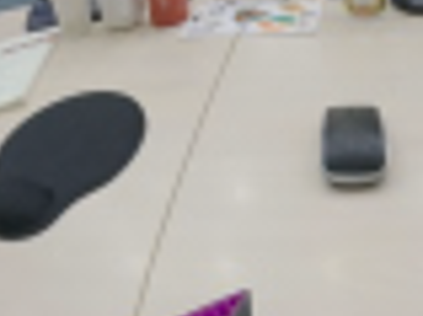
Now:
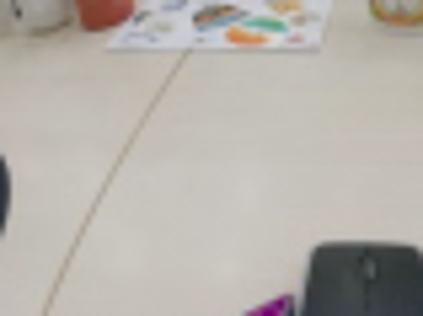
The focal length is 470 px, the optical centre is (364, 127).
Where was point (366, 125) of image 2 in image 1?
[348, 66]
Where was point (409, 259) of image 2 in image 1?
[373, 110]
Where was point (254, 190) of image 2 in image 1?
[293, 95]
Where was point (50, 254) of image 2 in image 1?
[184, 133]
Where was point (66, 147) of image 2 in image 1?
[175, 88]
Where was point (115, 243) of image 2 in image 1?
[223, 123]
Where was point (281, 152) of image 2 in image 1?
[304, 80]
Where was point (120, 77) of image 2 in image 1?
[196, 52]
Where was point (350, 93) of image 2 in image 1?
[338, 52]
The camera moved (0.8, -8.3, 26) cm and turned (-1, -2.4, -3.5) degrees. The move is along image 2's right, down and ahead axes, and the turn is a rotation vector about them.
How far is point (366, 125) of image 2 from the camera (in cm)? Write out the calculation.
In image 1: (348, 66)
Lens distortion: small
Corrected for the turn = (348, 66) rotated by (1, 2.4, 3.5) degrees = (372, 57)
Disparity in y = 57 - 125 = -68 px
Pixels from centre = 57 - 127 = -70 px
Depth = (focal length * move down - pixels from centre * move ahead) / disparity = (470 * (-8.3) - (-70) * 26) / (-68) = (-3901 - (-1820)) / (-68) = -2081 / (-68) = 30.6 cm
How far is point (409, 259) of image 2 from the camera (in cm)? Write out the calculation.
In image 1: (373, 110)
Lens distortion: too large to triangulate
Estimated depth ~ 19.6 cm
